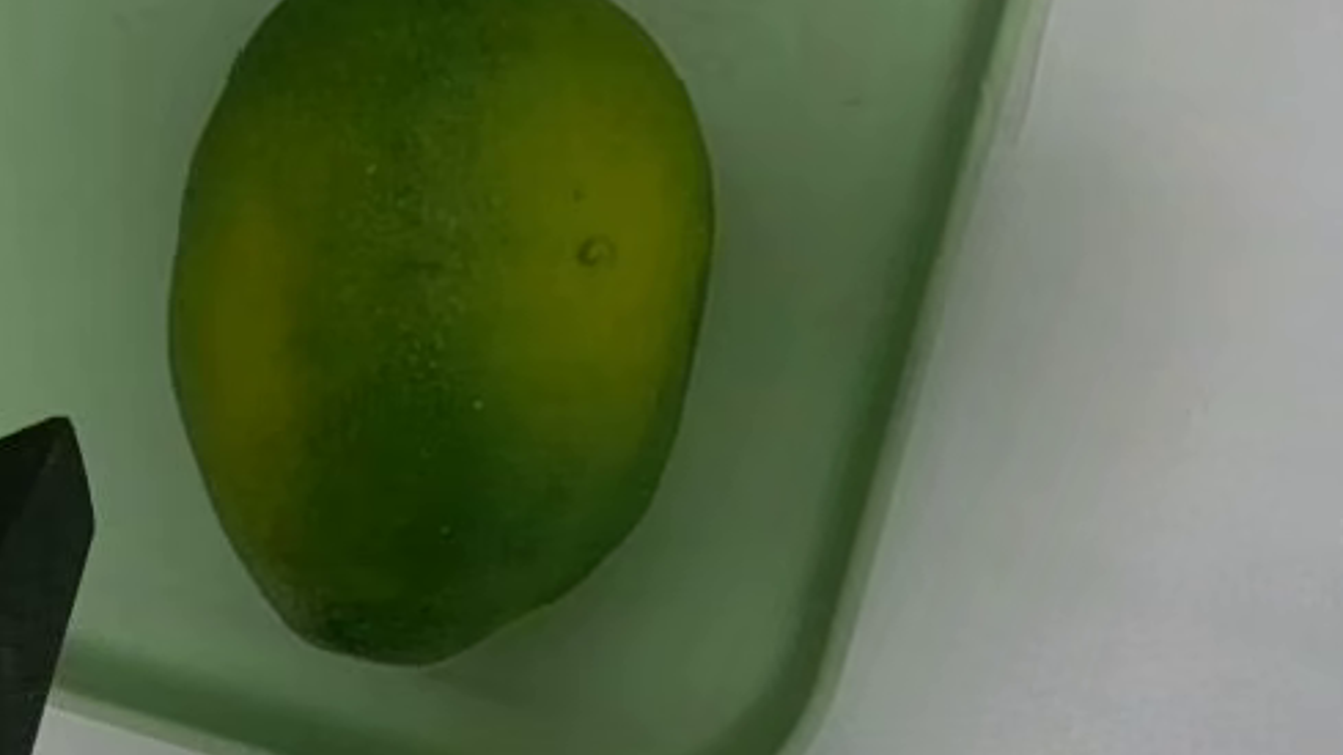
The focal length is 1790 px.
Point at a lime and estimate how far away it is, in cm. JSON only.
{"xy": [446, 289], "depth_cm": 18.5}
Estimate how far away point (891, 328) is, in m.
0.24
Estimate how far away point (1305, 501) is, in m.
0.24
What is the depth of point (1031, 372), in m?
0.24
